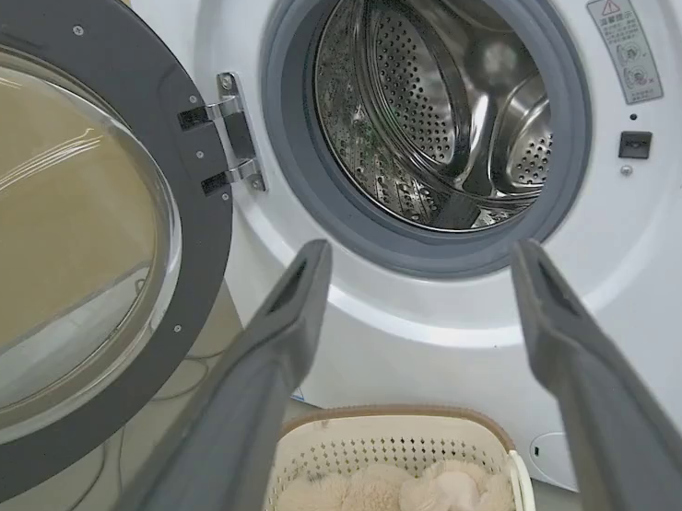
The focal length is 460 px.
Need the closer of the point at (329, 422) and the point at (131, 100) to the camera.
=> the point at (131, 100)
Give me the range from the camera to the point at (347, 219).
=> about 53.4cm
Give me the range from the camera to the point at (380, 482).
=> about 51.3cm
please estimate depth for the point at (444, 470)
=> about 51.0cm
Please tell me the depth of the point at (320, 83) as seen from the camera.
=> about 50.7cm
